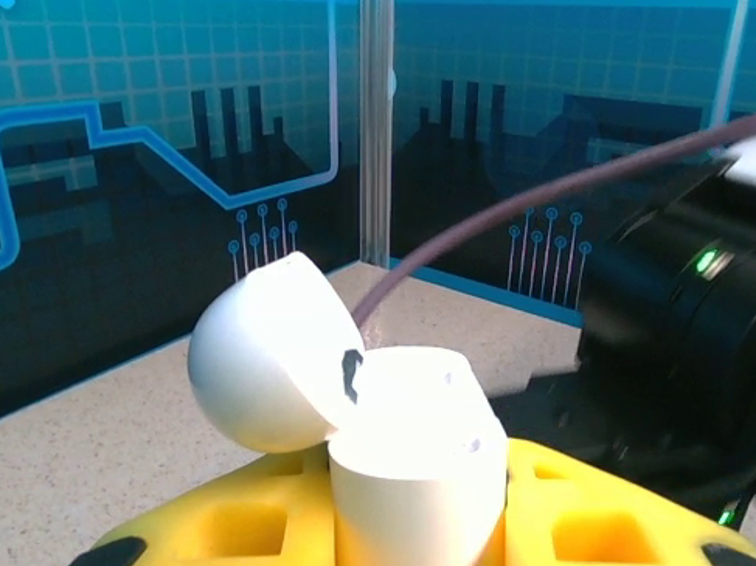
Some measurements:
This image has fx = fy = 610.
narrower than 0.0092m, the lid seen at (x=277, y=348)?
No
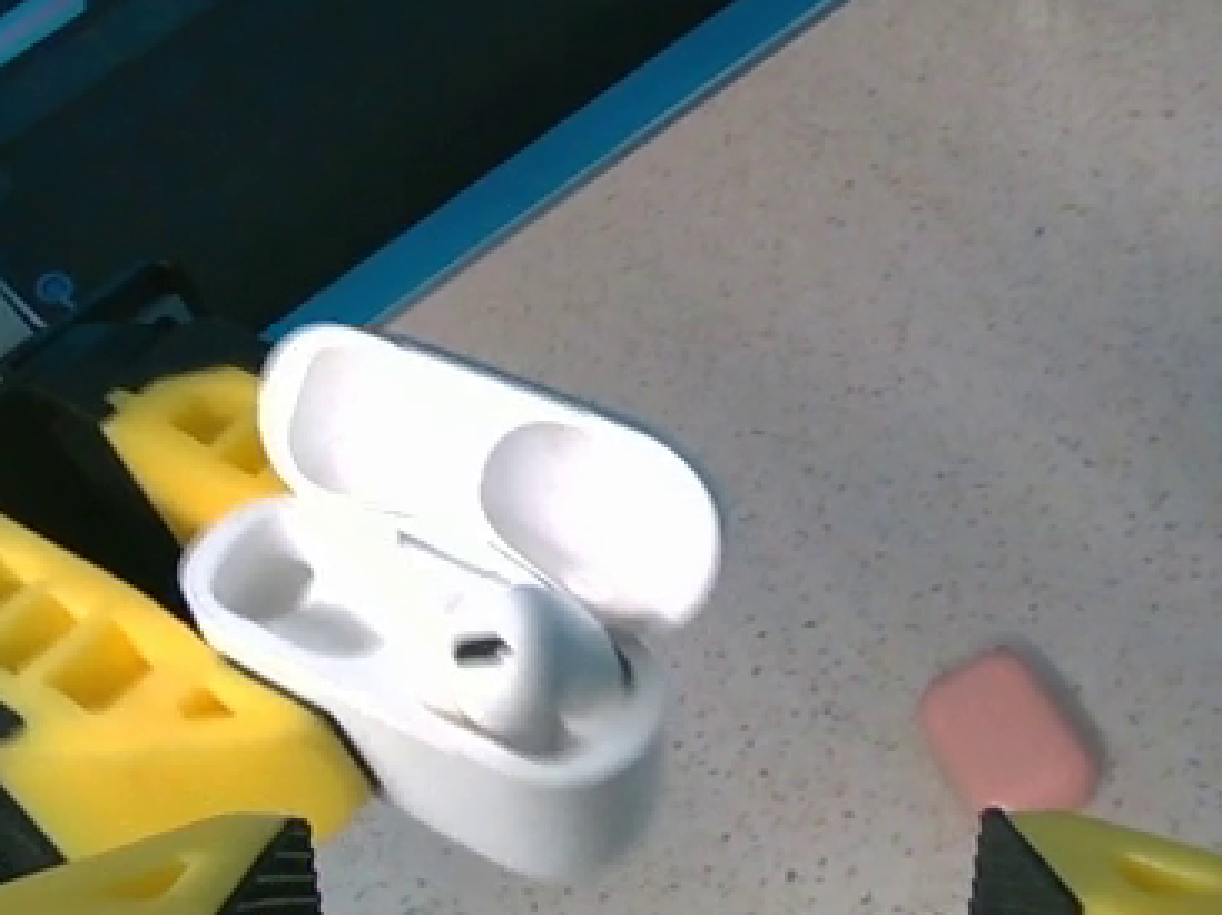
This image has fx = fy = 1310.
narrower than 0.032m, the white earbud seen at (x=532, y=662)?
Yes
